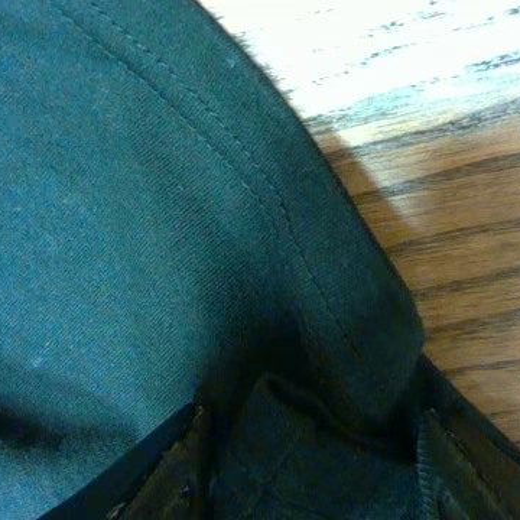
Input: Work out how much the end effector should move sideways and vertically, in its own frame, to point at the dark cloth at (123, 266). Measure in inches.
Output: 1.5in to the left, then 1.2in up
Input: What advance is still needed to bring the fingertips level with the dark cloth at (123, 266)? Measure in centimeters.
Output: 1.4cm
